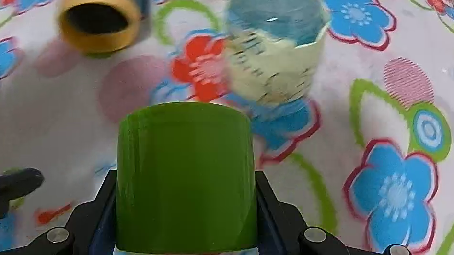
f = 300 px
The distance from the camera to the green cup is 85 mm.
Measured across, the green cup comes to 46 mm.
